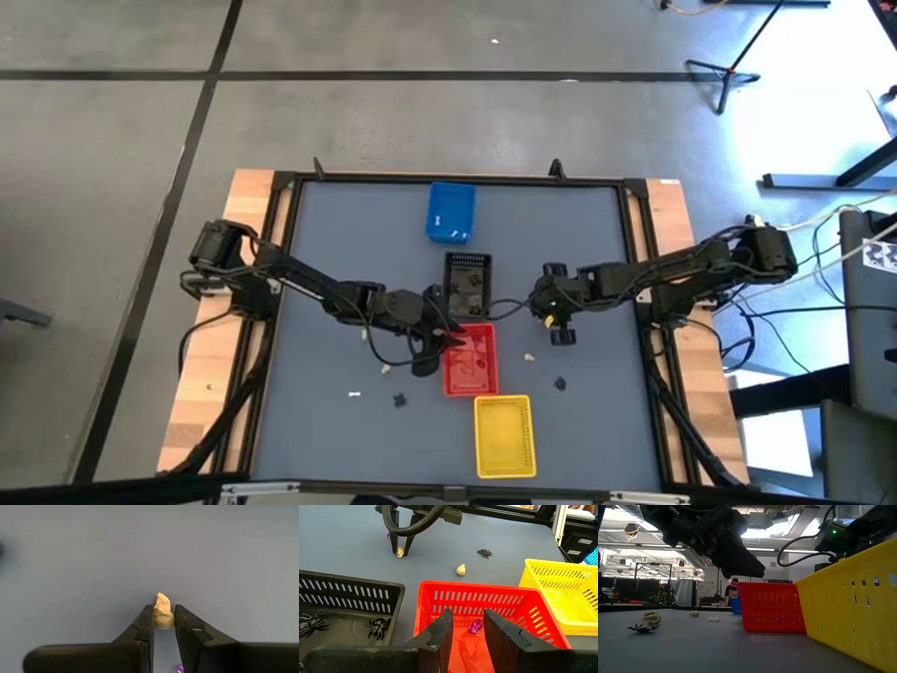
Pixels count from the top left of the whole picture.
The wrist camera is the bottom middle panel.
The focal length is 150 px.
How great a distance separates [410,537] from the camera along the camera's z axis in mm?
264

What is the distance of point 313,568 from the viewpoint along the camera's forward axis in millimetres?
234

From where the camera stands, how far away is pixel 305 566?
234mm

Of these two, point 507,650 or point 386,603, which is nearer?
point 507,650

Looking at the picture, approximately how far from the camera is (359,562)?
0.840 feet

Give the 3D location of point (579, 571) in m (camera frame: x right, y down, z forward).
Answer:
(0.219, -0.032, 0.253)

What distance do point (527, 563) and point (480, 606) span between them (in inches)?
4.03

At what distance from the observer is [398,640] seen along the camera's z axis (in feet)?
0.61

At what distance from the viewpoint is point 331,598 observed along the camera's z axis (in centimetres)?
18.1

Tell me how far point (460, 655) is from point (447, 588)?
82 millimetres

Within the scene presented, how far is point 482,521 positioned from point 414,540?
0.695 feet

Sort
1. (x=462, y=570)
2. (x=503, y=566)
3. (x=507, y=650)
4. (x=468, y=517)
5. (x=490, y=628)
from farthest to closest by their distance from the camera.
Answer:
1. (x=468, y=517)
2. (x=503, y=566)
3. (x=462, y=570)
4. (x=490, y=628)
5. (x=507, y=650)

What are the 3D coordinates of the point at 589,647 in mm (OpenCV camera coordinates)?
(205, 84, 220)

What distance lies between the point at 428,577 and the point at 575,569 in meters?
0.25

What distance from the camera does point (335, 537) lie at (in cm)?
28.7

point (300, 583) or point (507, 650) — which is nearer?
point (507, 650)

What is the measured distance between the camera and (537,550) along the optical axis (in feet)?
1.22
